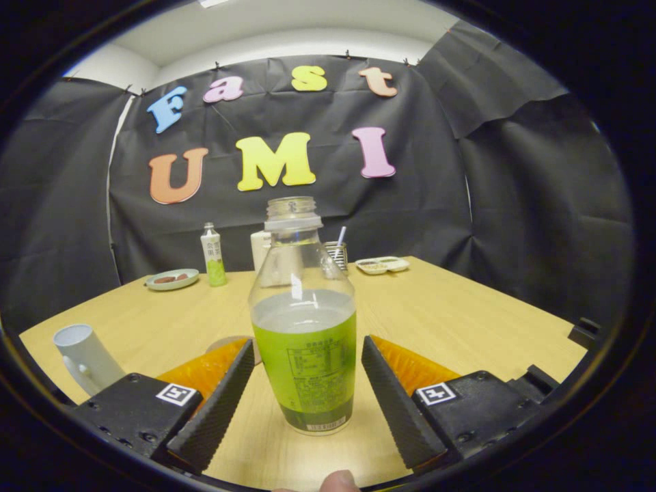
With the wooden table at (x=449, y=320) set to zero depth, the surface at (x=187, y=120) sits at 0.468 meters.
The straight-line distance between the wooden table at (x=449, y=320) and the surface at (x=385, y=170) is 0.775 meters.
From the surface at (x=333, y=358) to the surface at (x=408, y=167) it is 0.974 meters.
